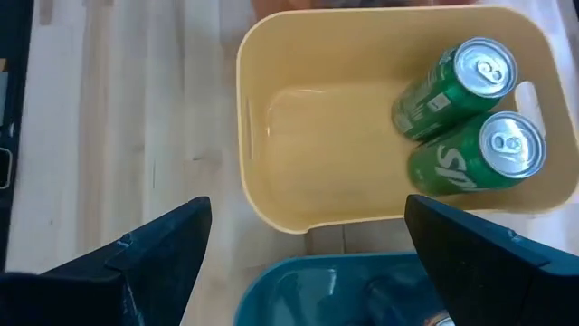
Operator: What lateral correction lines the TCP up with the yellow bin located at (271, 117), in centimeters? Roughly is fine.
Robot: left: 3 cm
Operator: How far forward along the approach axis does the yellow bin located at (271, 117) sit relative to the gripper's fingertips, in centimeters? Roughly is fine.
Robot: 25 cm
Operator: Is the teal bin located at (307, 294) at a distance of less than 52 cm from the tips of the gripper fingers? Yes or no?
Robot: yes
